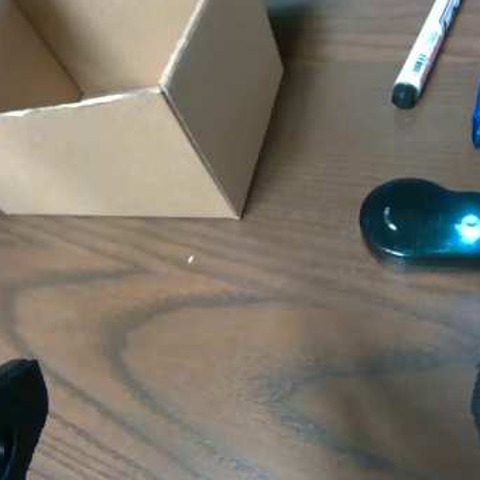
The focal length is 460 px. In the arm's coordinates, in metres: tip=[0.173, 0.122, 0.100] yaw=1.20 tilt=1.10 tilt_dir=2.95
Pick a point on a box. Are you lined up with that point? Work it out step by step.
Box: at (99, 120)
Where the gripper would land if lowered vertically: (345, 475)
Offset right in the picture ≈ -0.087 m
Offset up in the picture ≈ 0.141 m
Picture right, in the arm's axes = (cos(yaw), sin(yaw)) = (cos(1.20), sin(1.20)) = (0.362, 0.932)
Picture up, in the arm's axes = (-sin(yaw), cos(yaw)) = (-0.932, 0.362)
Move = offset right × picture right + offset up × picture up = -0.087 × (0.362, 0.932) + 0.141 × (-0.932, 0.362) = (-0.163, -0.030) m
New position = tip + move = (0.173, 0.122) + (-0.163, -0.030) = (0.010, 0.092) m
Distance to move = √((-0.163)² + (-0.030)²) = 0.166 m
Lined up (within 0.02 m)? 0.166 ≥ 0.02, so no
